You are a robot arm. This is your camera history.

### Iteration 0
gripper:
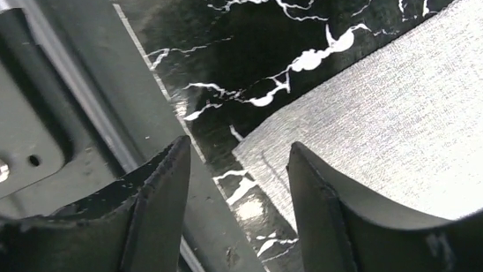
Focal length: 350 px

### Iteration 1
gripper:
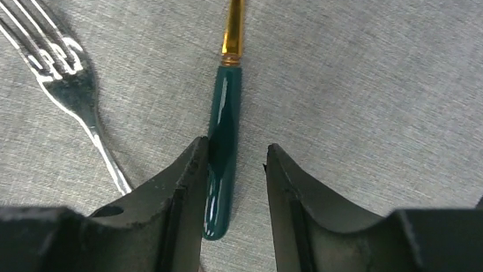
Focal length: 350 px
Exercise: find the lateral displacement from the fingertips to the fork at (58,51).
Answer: Just about 73 mm left.
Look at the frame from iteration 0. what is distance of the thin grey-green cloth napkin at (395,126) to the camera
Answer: Approximately 156 mm.
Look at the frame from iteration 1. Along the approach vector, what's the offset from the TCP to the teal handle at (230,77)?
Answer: 23 mm more.
